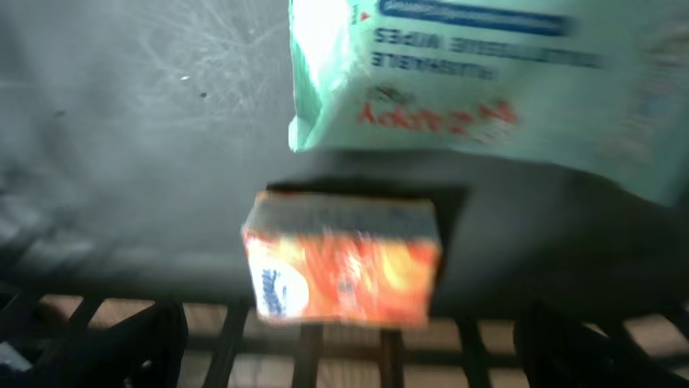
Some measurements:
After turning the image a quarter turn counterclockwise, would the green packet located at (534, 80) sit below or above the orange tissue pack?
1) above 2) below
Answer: 1)
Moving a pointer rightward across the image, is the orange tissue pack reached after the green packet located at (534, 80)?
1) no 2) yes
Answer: 1)
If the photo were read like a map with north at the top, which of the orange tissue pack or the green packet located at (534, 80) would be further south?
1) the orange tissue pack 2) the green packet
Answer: 1)
